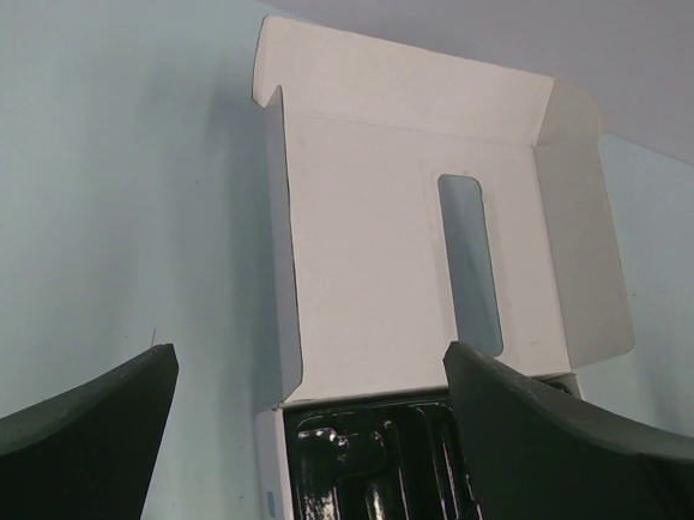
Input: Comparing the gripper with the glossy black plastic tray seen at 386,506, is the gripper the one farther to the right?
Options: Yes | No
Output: No
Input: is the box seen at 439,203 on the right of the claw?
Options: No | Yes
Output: Yes
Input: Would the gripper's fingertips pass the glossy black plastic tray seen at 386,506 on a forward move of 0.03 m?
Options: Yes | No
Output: Yes
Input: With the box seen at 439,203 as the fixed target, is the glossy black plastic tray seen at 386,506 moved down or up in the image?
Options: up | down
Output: up
